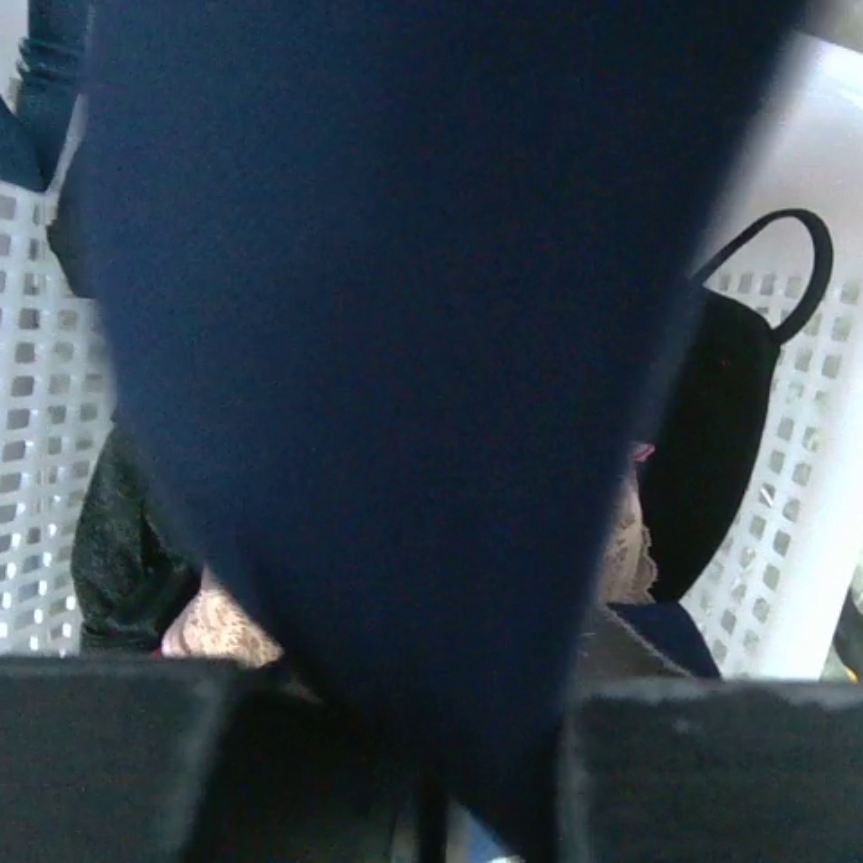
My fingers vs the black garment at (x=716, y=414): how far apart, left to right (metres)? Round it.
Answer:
The TCP must translate sideways to align with the black garment at (x=716, y=414), by 0.06 m to the right.
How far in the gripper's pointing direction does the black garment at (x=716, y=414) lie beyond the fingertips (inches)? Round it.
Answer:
The approach depth from the fingertips to the black garment at (x=716, y=414) is about 3 in.
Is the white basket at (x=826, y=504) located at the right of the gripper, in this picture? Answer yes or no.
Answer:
yes
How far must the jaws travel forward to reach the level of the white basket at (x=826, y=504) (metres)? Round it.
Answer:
The remaining forward travel before the fingers are even with the white basket at (x=826, y=504) is 0.04 m.
